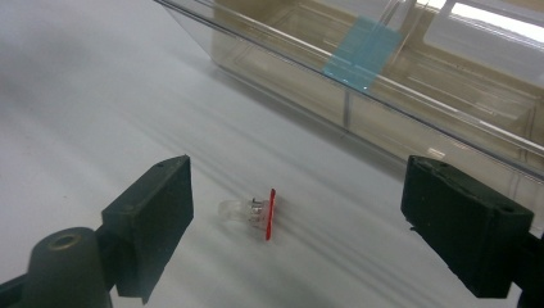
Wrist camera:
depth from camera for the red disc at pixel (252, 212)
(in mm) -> I'd say 171 mm.
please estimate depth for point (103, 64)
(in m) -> Depth: 0.243 m.
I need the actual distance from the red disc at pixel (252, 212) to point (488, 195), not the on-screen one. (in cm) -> approx 12.3 cm
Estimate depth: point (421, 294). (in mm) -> Its depth is about 152 mm.
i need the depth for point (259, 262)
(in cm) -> The depth is 15.8 cm.
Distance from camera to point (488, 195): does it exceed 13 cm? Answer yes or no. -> no
